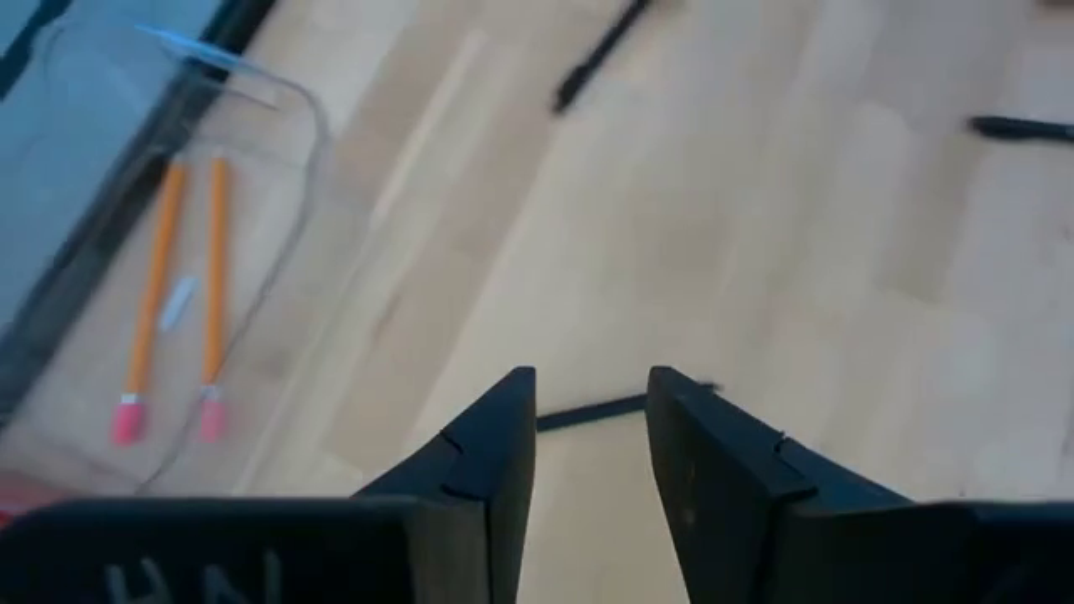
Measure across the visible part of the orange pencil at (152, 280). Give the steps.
True span ≈ 19.4 cm
Opposite edges: (124, 445), (174, 161)
Apparent span = √((174 − 124)² + (445 − 161)²) = 288 px
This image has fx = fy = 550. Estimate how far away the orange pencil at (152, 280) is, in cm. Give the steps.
Depth = focal length × true span ÷ apparent span = 550 × 19.4 ÷ 288 = 37.0 cm
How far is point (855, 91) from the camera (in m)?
0.391
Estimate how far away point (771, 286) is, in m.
0.360
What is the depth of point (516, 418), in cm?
8.1
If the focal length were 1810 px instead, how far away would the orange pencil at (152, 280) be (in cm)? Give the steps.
Depth = focal length × true span ÷ apparent span = 1810 × 19.4 ÷ 288 = 121.9 cm
